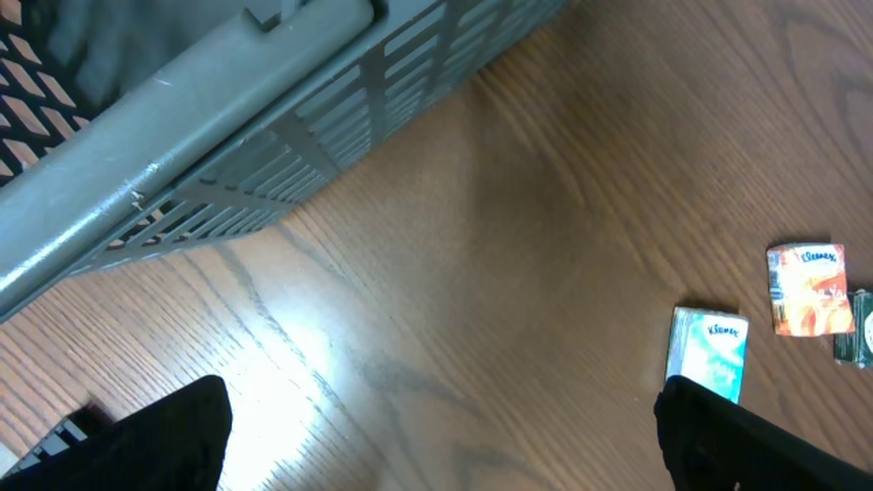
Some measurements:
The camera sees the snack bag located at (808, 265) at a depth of 354 mm.
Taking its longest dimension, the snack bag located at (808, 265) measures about 74 mm.
